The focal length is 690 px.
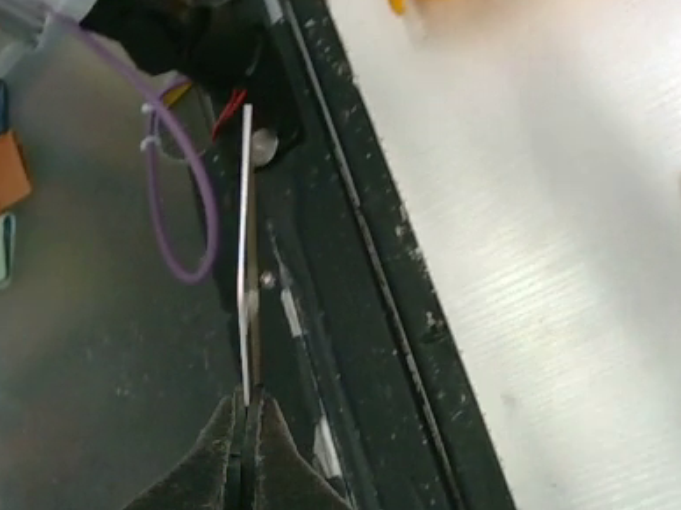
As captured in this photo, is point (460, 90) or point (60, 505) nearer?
point (460, 90)

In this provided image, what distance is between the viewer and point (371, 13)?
49.1 cm

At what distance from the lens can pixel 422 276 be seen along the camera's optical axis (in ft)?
1.389

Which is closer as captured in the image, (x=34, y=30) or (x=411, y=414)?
(x=411, y=414)

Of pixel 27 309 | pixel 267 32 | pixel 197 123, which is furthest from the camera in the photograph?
pixel 27 309

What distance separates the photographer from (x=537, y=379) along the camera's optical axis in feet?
1.200

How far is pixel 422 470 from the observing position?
391 mm

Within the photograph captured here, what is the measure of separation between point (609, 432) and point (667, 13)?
0.214 m

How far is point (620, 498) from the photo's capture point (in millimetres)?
330

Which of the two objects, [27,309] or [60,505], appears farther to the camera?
[27,309]

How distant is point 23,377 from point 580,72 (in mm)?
549

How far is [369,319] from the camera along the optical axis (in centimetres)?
43.6

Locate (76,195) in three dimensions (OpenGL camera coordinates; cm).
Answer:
(-25.5, 5.8, -65.3)

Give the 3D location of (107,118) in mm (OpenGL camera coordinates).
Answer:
(-221, 130, -650)

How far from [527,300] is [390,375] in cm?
9.3

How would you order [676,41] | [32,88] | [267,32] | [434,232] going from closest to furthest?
[676,41] → [434,232] → [267,32] → [32,88]

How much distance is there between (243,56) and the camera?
1.695ft

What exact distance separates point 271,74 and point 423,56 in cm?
12.5

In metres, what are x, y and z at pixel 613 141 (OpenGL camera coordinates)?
(0.140, 0.058, -0.374)

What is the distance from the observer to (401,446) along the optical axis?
1.321ft

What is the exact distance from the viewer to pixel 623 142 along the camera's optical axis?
1.216 feet

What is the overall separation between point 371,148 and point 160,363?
0.771 ft

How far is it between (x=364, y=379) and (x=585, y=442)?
0.136 metres
